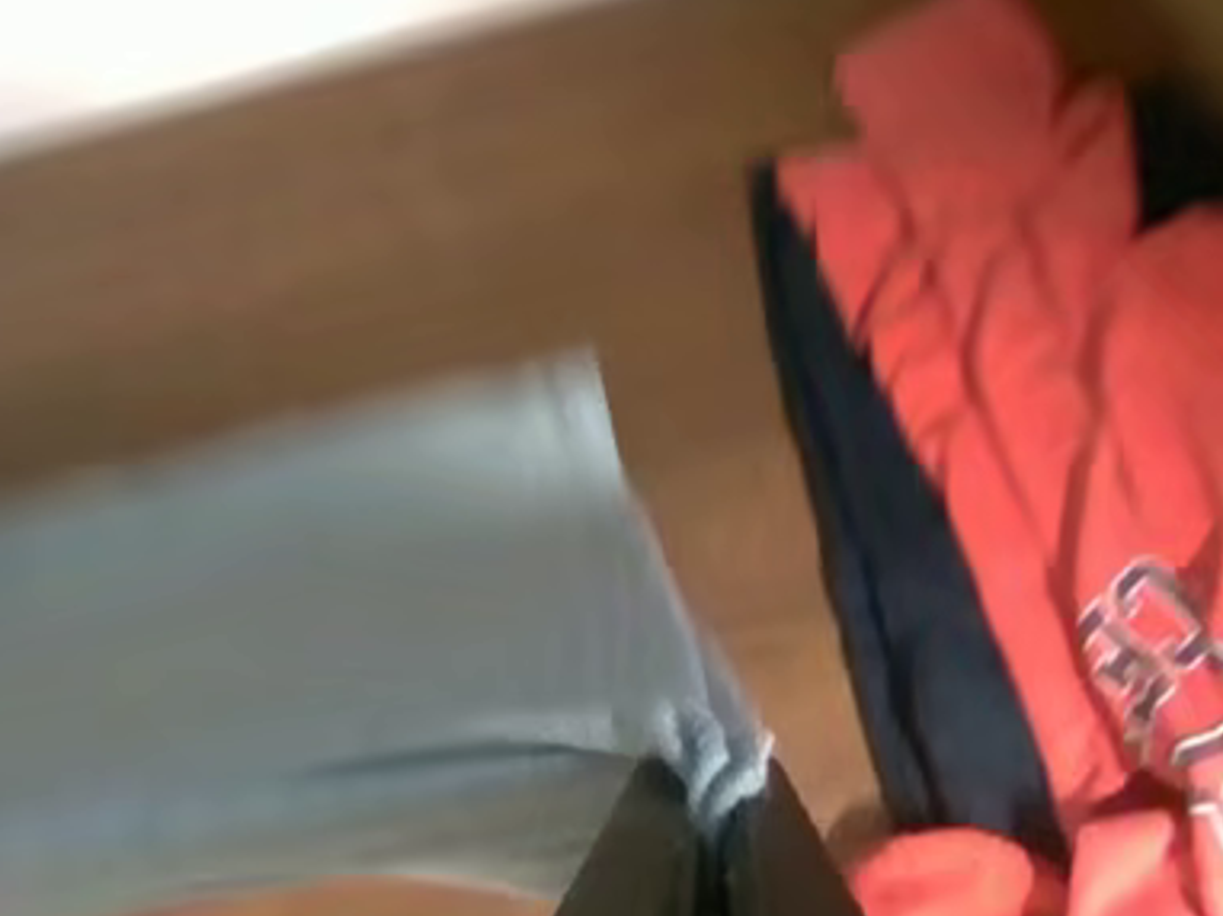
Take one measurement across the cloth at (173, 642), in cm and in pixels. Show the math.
Physical span ≈ 20.6 cm
Edges: (132, 467), (232, 888)
Apparent span = √((232 − 132)² + (888 − 467)²) = 433 px
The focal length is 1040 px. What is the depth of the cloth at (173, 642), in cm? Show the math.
Distance from the camera = focal length × physical span / apparent span = 1040 × 20.6 / 433 = 49.5 cm
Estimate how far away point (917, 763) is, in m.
0.450
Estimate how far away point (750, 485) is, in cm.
51.5
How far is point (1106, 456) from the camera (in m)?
0.494
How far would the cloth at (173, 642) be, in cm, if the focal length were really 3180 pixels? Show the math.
Distance from the camera = focal length × physical span / apparent span = 3180 × 20.6 / 433 = 151.3 cm
